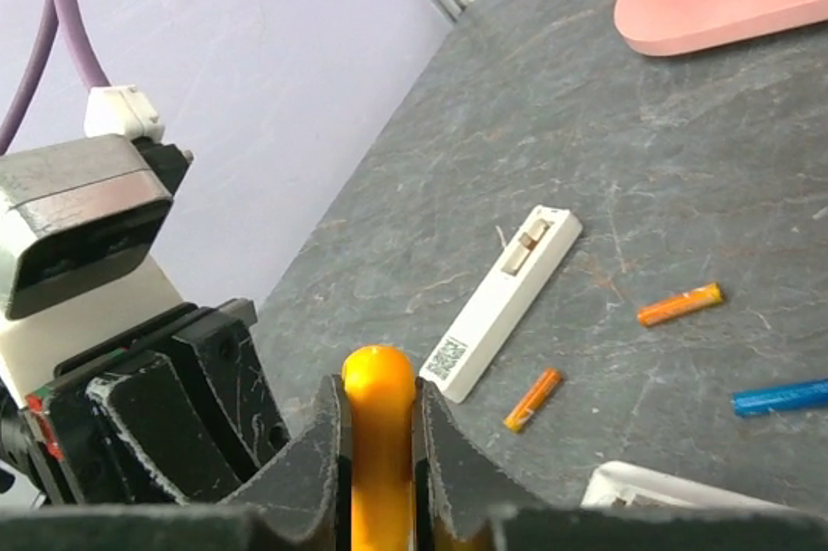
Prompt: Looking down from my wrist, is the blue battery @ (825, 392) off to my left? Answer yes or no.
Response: no

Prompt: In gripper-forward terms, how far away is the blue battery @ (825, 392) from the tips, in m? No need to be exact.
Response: Close to 0.05 m.

